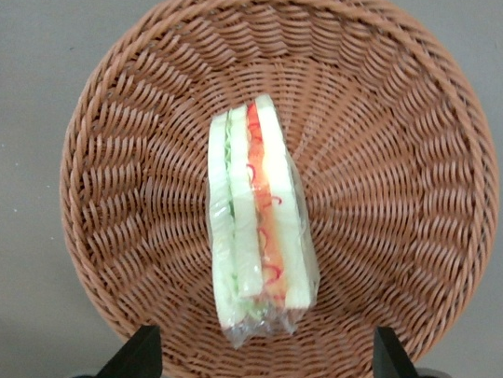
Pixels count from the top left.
Tell me whether the jaws would still fall short of the sandwich once pushed 1 in along their axis.
Answer: Yes
left/right distance from the fingertips to the basket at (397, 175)
(in inches) Round it.
Answer: right by 4
pointing line of jaws within 0.74 in of the sandwich
Answer: No
The basket: does the gripper go up or down in its camera picture to point straight at it?
Answer: up
how far forward along the tool axis is the basket relative to the finger tips
(in inches) Round it. Number only.
Answer: 5
